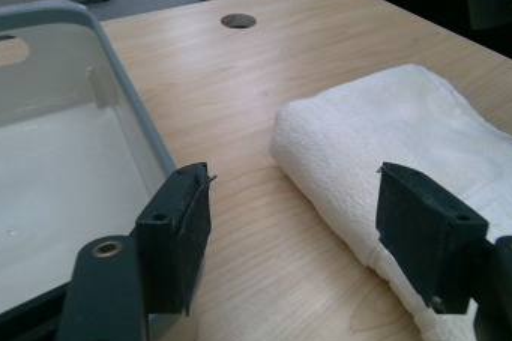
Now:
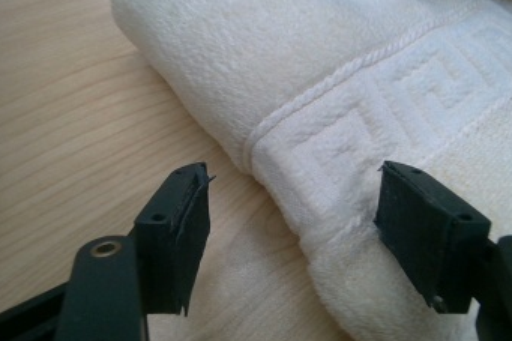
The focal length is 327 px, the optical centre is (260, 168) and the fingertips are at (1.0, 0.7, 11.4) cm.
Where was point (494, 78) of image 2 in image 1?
out of view
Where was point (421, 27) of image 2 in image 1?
[485, 180]
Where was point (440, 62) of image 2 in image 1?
[500, 206]
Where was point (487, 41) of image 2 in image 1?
out of view
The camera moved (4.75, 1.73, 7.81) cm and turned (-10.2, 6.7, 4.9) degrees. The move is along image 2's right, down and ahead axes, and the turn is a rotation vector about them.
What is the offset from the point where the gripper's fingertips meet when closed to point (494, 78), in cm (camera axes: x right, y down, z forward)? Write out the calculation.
Same point in image 1: out of view, so can't triangulate
Estimated depth: about 13.1 cm
Right of the camera = (x - centre x) * depth / focal length = (494 - 260) * 13.1 / 327 = 9.4 cm
Down from the camera = (y - centre y) * depth / focal length = (78 - 168) * 13.1 / 327 = -3.6 cm
From the fingertips = (right, down, depth) - fingertips = (9.4, -3.6, 13.1) - (1.0, 0.7, 11.4) = (8.4, -4.3, 1.7) cm
If I closed now, would that point be between the fingertips? no
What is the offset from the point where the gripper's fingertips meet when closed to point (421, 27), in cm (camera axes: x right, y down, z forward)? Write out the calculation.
Same point in image 1: (485, 180)
Lens distortion: small
With the camera's turn undone = (485, 180) rotated by (10.2, -6.7, -4.9) degrees = (433, 106)
Parallax in y = 106 - 27 = 79 px
Pixels from centre = 106 - 168 = -62 px
Depth = (focal length * move down - pixels from centre * move ahead) / parallax = (327 * 1.73 - (-62) * 7.81) / 79 = (565.71 - (-484.22)) / 79 = 1049.93 / 79 = 13.3 cm
Right of the camera = (x - centre x) * depth / focal length = (421 - 260) * 13.3 / 327 = 6.5 cm
Down from the camera = (y - centre y) * depth / focal length = (27 - 168) * 13.3 / 327 = -5.7 cm
From the fingertips = (right, down, depth) - fingertips = (6.5, -5.7, 13.3) - (1.0, 0.7, 11.4) = (5.5, -6.4, 1.9) cm
If I closed now, would that point be between the fingertips? no
